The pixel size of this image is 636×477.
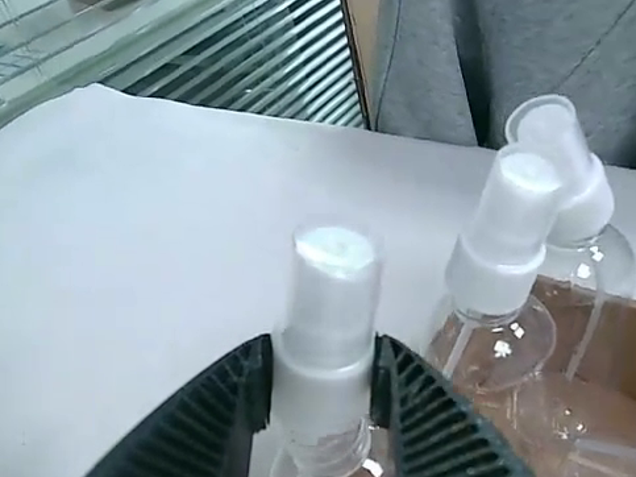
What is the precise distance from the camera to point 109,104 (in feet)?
1.847

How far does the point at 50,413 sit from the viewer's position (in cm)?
29.2

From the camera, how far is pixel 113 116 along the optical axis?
0.542m

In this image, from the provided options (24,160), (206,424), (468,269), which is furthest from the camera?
(24,160)

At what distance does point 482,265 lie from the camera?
15.8cm

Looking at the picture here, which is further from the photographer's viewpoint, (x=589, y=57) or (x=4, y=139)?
(x=4, y=139)

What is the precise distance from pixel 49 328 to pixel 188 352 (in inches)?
3.57

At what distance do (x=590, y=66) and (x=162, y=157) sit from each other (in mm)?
311

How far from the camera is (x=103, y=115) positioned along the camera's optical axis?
549 mm

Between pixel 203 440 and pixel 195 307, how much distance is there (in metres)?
0.236

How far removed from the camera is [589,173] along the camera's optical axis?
169 millimetres

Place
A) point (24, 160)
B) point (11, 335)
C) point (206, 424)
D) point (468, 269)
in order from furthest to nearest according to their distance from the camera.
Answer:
point (24, 160), point (11, 335), point (468, 269), point (206, 424)

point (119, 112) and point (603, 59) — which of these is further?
point (119, 112)

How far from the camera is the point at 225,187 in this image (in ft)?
1.361

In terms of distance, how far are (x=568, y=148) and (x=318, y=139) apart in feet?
0.979

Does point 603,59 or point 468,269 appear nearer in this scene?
point 468,269

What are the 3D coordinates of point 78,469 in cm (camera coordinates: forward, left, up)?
(26.6, 10.7, -10.4)

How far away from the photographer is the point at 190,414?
10.5 cm

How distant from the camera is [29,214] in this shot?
1.434 feet

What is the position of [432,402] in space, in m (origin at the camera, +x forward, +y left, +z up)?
(0.107, -0.021, -0.030)

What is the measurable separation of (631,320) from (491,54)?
0.243 meters

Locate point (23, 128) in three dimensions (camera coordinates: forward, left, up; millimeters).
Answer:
(557, 267, 99)
